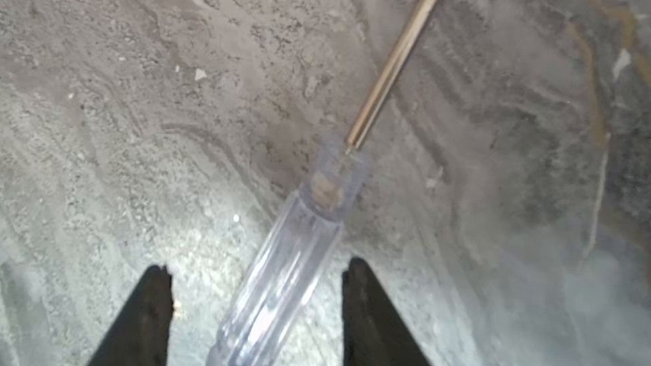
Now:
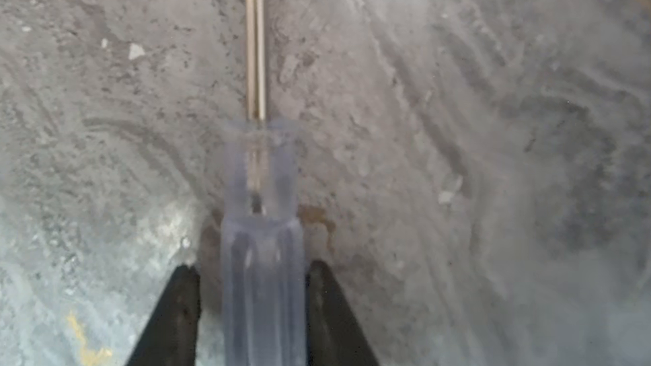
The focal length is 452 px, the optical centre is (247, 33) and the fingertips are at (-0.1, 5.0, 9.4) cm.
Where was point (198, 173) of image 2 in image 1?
[245, 164]
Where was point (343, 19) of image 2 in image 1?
[350, 49]
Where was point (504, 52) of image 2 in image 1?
[470, 73]
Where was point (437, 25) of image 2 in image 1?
[420, 54]
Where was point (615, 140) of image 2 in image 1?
[558, 139]
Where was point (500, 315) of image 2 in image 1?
[476, 277]
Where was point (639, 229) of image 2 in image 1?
[582, 208]
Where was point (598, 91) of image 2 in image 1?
[542, 102]
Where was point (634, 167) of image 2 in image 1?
[574, 160]
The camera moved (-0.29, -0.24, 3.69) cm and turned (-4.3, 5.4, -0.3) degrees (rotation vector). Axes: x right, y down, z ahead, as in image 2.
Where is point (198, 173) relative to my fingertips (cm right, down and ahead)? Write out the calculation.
Same point in image 1: (245, 164)
Lens distortion: small
Corrected for the turn = (245, 164) rotated by (4.3, -5.4, 0.3) degrees = (202, 128)
Shift in y = 128 - 173 = -45 px
Pixels from centre = 128 - 33 = 95 px
Depth = (focal length × move down - pixels from centre × move ahead) / shift = (452 × (-0.24) - 95 × 3.69) / (-45) = (-108.48 - 350.55) / (-45) = -459.03 / (-45) = 10.2 cm
Right of the camera ≈ -1.1 cm
Down from the camera ≈ 3.0 cm
Offset = (right, down, depth) - fingertips = (-1.1, 3.0, 10.2) - (-0.1, 5.0, 9.4) = (-1.0, -2.0, 0.8) cm
Would the fingertips close on that exact spot? no
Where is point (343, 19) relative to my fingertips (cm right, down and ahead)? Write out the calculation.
Same point in image 1: (350, 49)
Lens distortion: small
Corrected for the turn = (350, 49) rotated by (4.3, -5.4, 0.3) degrees = (306, 15)
Shift in x = 306 - 343 = -37 px
Pixels from centre = 306 - 247 = 59 px
Depth = (focal length × move right - pixels from centre × move ahead) / shift = (452 × (-0.29) - 59 × 3.69) / (-37) = (-131.08 - 217.71) / (-37) = -348.79 / (-37) = 9.4 cm
Right of the camera = (x - centre x) × depth / focal length = (343 - 247) × 9.4 / 452 = 2.0 cm
Down from the camera = (y - centre y) × depth / focal length = (19 - 33) × 9.4 / 452 = -0.3 cm
Offset = (right, down, depth) - fingertips = (2.0, -0.3, 9.4) - (-0.1, 5.0, 9.4) = (2.1, -5.3, 0.0) cm
Would the fingertips close on that exact spot? no
